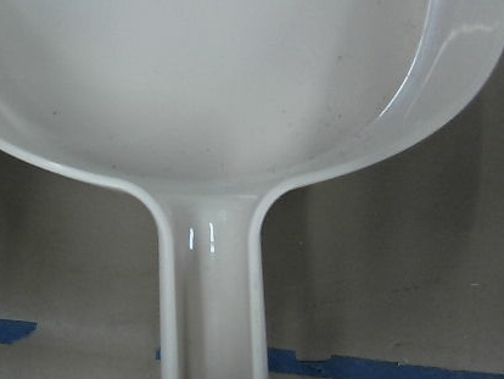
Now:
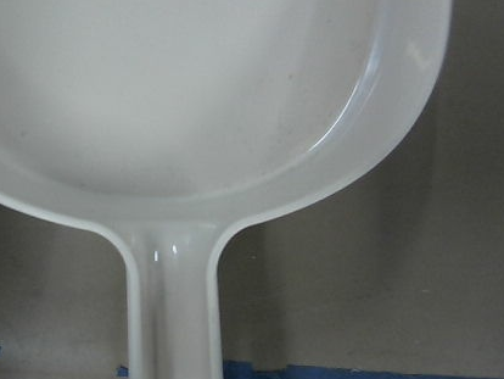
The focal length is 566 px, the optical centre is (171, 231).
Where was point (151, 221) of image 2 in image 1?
moved
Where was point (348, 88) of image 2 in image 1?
moved
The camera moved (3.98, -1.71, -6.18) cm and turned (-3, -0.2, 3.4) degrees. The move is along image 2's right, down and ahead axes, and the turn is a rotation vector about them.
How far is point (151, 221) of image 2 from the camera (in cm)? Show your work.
Match in image 1: it moved, so can't triangulate
Depth by eye ~ 21.3 cm
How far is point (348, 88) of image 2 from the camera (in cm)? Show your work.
Match in image 1: it moved, so can't triangulate
Depth by eye ~ 23.4 cm
